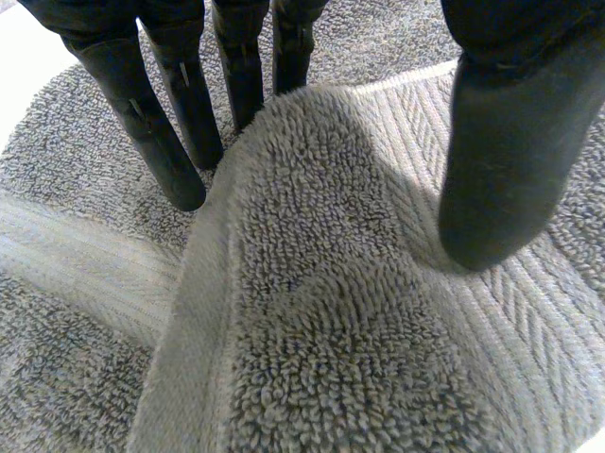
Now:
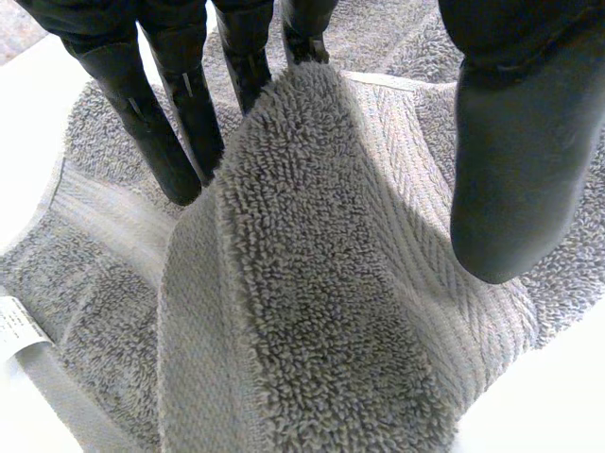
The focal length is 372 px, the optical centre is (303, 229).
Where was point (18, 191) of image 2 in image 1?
out of view
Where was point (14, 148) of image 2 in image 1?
out of view
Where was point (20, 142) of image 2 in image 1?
out of view
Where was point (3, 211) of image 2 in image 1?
out of view
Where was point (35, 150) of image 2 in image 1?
out of view
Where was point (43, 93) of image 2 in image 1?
out of view
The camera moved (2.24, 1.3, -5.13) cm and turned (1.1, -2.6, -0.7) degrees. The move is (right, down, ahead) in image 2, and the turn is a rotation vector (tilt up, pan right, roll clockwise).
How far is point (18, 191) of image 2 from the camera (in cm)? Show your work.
Match in image 1: out of view, so can't triangulate
Depth by eye ≈ 33.8 cm
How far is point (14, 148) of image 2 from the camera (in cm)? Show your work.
Match in image 1: out of view, so can't triangulate
Depth by eye ≈ 37.8 cm
